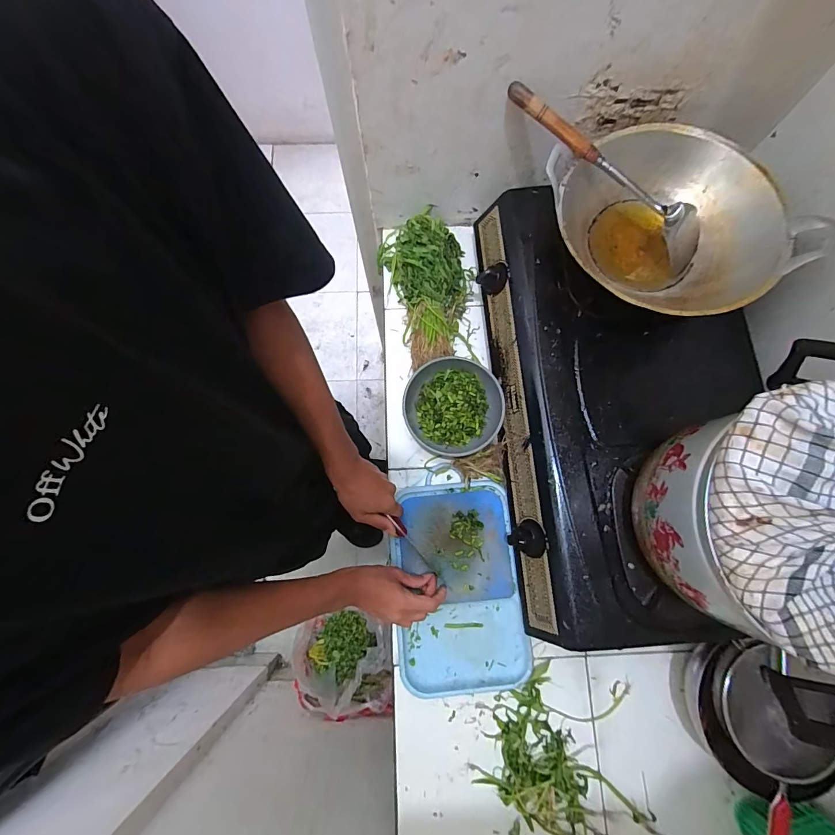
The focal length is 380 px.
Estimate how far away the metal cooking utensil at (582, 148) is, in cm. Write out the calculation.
Opposite edges: (513, 81), (686, 270)
Actual span ≈ 34.6 cm
Span in pixels = √((686 − 513)² + (270 − 81)²) = 256 px
Distance = focal length × actual span / span in pixels = 380 × 34.6 / 256 = 51.4 cm
